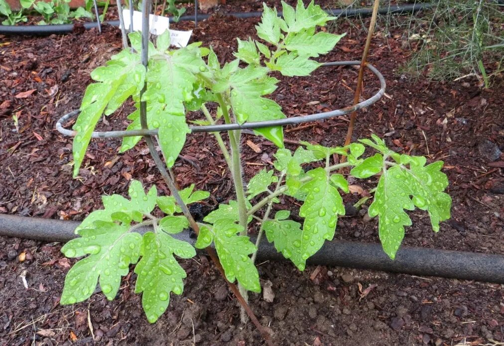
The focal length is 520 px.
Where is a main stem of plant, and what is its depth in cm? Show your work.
Location: (237, 184)
Edges: (219, 94), (245, 321)
Size in the image = √((245 − 219)² + (321 − 94)²) = 228 px
Real size ≈ 19.2 cm
Depth = focal length × real size ÷ size in the image = 520 × 19.2 ÷ 228 = 43.8 cm
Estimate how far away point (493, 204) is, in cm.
62.9
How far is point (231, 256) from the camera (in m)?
0.41
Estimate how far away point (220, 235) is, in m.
0.41
